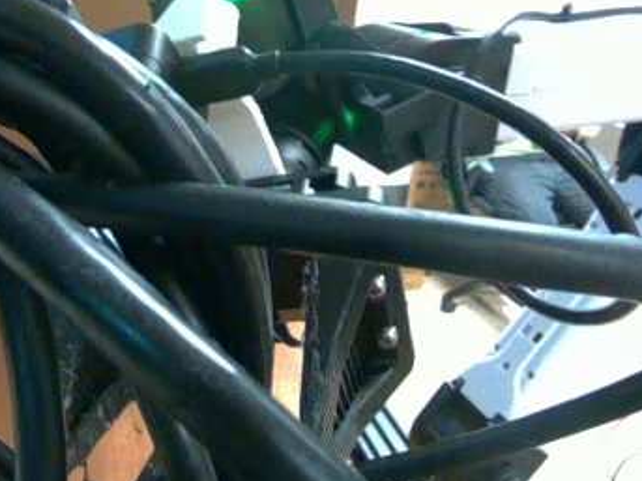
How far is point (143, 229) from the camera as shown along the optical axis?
0.252 feet

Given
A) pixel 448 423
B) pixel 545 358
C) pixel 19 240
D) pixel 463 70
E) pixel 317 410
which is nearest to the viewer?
pixel 19 240

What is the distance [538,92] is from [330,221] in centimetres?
28.9

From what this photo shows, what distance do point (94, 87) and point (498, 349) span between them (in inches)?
16.98

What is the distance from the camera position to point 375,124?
11.00 inches

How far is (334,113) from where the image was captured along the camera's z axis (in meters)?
0.294

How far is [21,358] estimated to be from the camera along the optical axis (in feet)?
0.254

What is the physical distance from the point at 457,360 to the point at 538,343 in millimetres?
1972

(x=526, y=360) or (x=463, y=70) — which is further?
(x=526, y=360)

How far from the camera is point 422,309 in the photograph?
2.660 meters

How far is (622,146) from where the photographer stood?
463mm

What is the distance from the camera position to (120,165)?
7.7 centimetres

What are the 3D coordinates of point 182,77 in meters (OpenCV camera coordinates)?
(-0.040, -0.046, 0.170)

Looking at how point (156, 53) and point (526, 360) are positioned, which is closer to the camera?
point (156, 53)

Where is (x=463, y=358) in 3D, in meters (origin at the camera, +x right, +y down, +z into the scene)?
(0.521, 0.444, 2.368)

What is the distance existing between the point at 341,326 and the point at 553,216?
7.179ft

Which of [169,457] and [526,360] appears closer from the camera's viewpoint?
[169,457]

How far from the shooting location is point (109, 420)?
0.204 metres

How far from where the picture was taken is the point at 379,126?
278 mm

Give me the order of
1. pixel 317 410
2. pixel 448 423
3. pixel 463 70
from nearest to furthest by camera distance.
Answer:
pixel 317 410, pixel 463 70, pixel 448 423

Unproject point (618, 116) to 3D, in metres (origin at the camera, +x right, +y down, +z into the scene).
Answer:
(0.163, -0.068, 0.366)

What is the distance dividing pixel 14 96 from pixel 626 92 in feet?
1.172

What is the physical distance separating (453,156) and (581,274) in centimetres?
22.7
